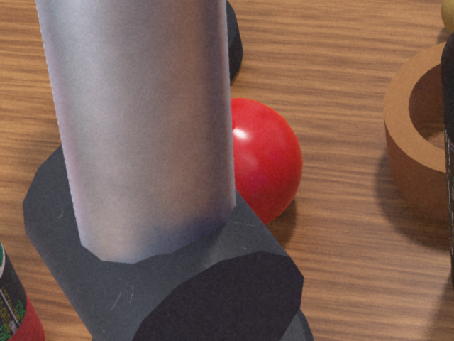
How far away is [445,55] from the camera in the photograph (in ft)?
2.140

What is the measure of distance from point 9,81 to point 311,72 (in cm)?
20.9

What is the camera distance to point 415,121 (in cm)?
85.4

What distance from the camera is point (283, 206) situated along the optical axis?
816 millimetres

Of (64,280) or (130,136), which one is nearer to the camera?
(130,136)

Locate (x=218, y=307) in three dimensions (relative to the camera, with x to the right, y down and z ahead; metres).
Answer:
(-0.004, 0.063, 0.632)

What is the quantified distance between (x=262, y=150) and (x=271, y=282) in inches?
6.53

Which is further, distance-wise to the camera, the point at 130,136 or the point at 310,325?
the point at 310,325

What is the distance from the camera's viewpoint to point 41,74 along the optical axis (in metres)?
0.952

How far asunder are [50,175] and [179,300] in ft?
0.324

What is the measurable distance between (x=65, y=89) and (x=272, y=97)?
1.200ft

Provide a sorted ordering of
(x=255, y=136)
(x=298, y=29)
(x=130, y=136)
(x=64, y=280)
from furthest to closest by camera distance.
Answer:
(x=298, y=29), (x=255, y=136), (x=64, y=280), (x=130, y=136)

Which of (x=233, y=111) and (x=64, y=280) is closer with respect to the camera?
(x=64, y=280)

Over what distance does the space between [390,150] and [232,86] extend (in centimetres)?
13.8

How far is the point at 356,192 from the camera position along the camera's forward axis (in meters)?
0.849

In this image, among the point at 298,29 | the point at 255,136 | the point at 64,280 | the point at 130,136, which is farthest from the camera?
the point at 298,29

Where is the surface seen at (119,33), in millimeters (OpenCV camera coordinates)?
(-40, -51, 515)

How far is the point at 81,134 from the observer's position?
0.567m

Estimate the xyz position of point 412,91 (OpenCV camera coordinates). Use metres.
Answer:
(0.111, -0.048, 0.831)

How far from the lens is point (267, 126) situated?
804 millimetres

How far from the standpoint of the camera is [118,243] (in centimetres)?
61.3

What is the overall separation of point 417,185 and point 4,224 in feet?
0.860

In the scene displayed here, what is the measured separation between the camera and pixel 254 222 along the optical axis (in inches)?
25.36
